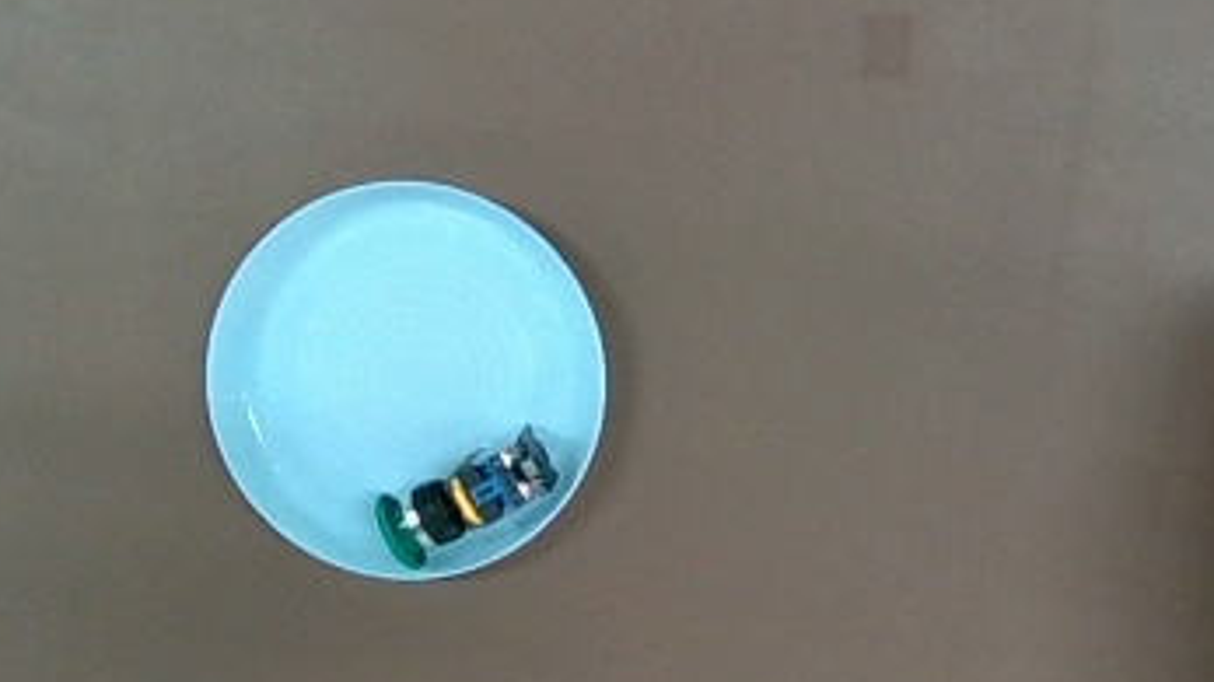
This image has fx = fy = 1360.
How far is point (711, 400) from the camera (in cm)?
64.0
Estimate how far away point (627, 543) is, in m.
0.645
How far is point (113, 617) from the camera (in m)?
0.650
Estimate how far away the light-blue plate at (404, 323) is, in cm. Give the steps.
True size ≈ 18.3 cm
Edges: (208, 381), (603, 381)
Apparent size = 603 - 208 = 395 px
Distance = focal length * true size / apparent size = 1360 * 18.3 / 395 = 63.0 cm
